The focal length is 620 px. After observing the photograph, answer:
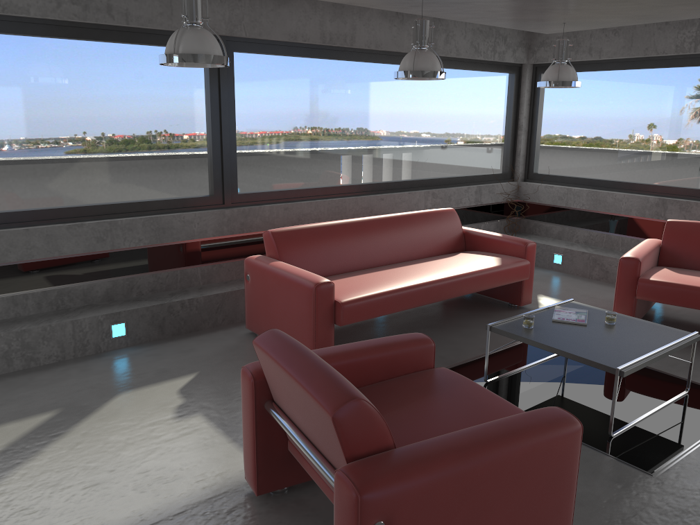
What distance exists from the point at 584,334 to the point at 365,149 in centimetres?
335

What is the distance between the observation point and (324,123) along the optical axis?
6.21 m

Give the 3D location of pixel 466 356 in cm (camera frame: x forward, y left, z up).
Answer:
(478, -91, -73)

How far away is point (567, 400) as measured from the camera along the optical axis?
4.06 meters

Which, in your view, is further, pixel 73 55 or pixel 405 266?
pixel 405 266

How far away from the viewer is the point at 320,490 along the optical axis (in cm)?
306

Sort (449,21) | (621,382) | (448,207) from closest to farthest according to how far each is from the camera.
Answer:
(621,382)
(449,21)
(448,207)

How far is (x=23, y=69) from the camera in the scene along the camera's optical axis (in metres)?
4.48

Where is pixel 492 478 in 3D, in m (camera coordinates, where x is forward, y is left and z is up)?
(2.21, -0.51, -0.77)

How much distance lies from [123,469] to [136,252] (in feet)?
7.56

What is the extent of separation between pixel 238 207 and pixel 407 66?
2090 millimetres

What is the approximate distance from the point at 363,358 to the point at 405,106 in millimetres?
4416

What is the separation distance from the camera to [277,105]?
5839mm

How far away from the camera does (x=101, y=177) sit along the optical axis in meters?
4.97

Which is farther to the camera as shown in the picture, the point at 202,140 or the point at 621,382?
the point at 202,140

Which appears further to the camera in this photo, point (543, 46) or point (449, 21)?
point (543, 46)

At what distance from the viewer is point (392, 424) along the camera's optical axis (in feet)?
8.88

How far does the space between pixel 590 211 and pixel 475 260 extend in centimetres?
252

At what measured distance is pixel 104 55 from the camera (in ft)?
15.8

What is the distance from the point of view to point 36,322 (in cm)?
453

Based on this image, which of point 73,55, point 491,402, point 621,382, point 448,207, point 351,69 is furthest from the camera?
point 448,207

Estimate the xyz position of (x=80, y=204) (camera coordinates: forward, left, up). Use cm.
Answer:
(491, 215, 46)

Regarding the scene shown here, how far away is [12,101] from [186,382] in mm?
2414
